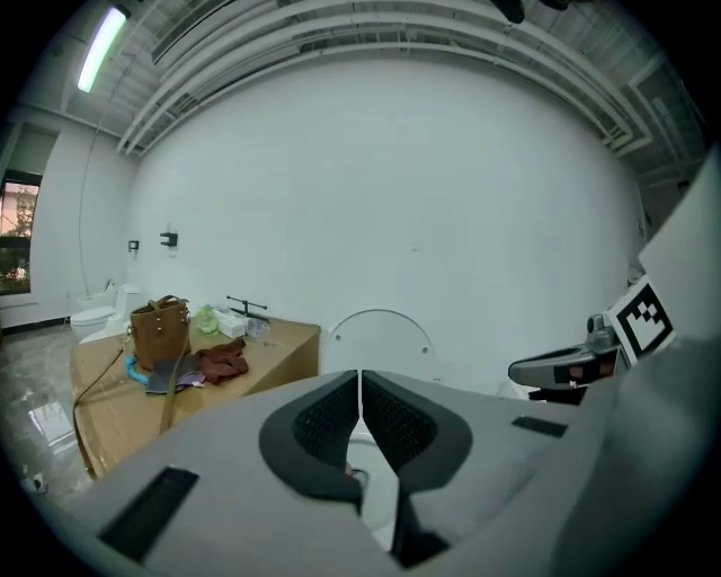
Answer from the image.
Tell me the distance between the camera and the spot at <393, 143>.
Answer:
Looking through the camera, the spot at <393, 143> is about 67.5 cm away.
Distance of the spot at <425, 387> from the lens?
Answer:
The estimated depth of the spot at <425, 387> from the camera is 8.1 cm.
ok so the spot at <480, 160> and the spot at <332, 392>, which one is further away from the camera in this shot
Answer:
Of the spot at <480, 160> and the spot at <332, 392>, the one farther from the camera is the spot at <480, 160>.
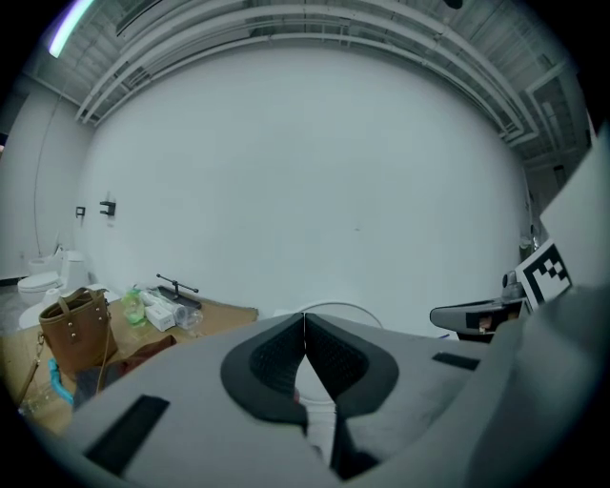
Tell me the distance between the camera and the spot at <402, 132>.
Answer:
Looking through the camera, the spot at <402, 132> is about 57.5 cm away.
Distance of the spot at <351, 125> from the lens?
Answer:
The estimated depth of the spot at <351, 125> from the camera is 57.2 cm.
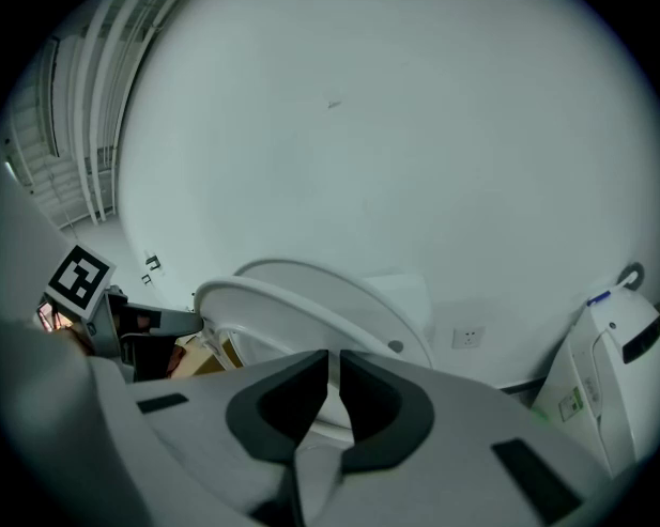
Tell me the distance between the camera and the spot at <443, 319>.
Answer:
Looking through the camera, the spot at <443, 319> is about 34.7 cm away.
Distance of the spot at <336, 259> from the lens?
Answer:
The estimated depth of the spot at <336, 259> from the camera is 38.1 cm.
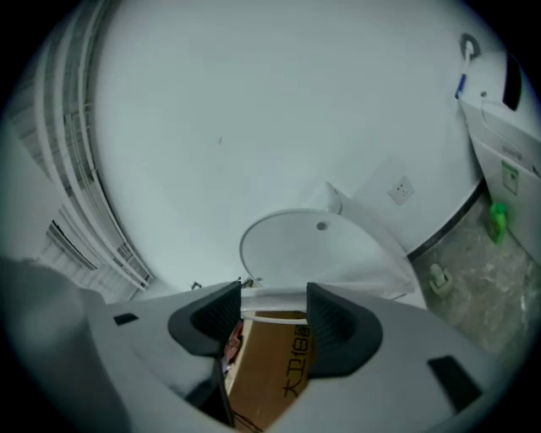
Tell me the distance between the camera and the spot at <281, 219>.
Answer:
Looking through the camera, the spot at <281, 219> is about 22.9 cm away.
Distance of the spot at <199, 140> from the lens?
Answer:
The estimated depth of the spot at <199, 140> from the camera is 38.3 cm.
